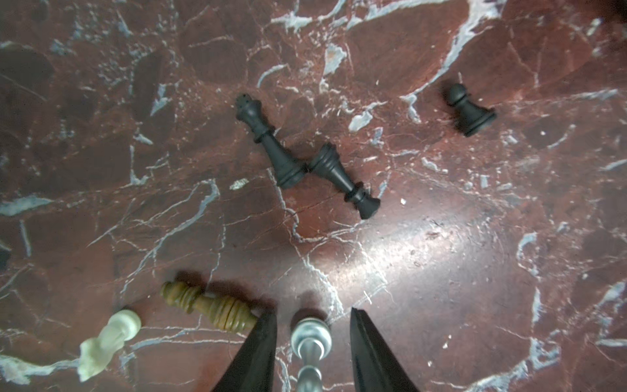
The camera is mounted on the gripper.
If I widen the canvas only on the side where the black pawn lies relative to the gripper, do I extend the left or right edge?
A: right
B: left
A

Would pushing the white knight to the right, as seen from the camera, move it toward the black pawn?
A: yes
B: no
A

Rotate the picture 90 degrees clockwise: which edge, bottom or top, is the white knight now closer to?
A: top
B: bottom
A

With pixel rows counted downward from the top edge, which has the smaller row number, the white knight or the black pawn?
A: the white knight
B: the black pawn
B

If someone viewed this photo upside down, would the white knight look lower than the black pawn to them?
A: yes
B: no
B

